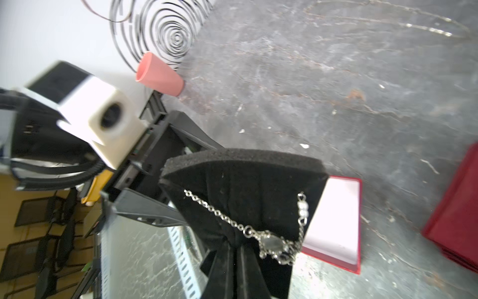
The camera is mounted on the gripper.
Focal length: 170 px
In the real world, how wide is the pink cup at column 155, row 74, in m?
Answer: 0.070m
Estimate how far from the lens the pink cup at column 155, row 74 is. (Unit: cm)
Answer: 41.7cm
